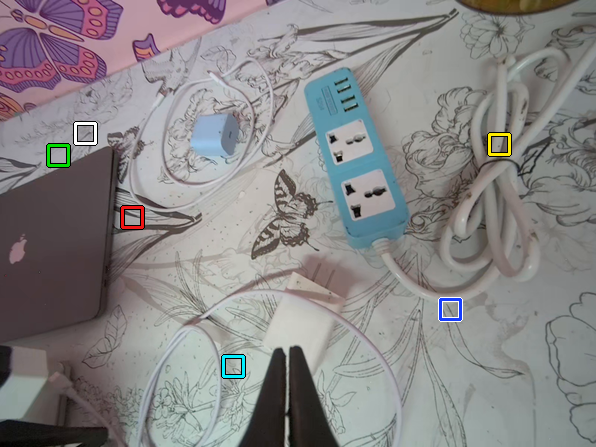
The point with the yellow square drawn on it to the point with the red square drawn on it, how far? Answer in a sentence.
A straight line from the point with the yellow square drawn on it to the point with the red square drawn on it would be 38.0 centimeters long.
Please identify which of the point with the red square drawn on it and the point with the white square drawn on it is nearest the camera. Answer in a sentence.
Of the point with the white square drawn on it and the point with the red square drawn on it, the one nearer the lens is the point with the red square drawn on it.
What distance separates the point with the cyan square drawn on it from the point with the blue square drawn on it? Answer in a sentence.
The estimated distance from the point with the blue square drawn on it to the point with the cyan square drawn on it is 18.3 centimeters.
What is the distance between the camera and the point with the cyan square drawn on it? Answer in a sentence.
From where the picture was taken, the point with the cyan square drawn on it is about 22.3 centimeters away.
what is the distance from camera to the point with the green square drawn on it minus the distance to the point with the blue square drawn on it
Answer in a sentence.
The front-to-back separation from the point with the blue square drawn on it back to the point with the green square drawn on it is 18.5 centimeters.
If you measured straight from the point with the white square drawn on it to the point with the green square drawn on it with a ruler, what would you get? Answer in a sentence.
As the crow flies, the point with the white square drawn on it to the point with the green square drawn on it is 5.6 centimeters.
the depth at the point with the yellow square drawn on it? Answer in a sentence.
The distance between the lens and the point with the yellow square drawn on it is 20.0 centimeters.
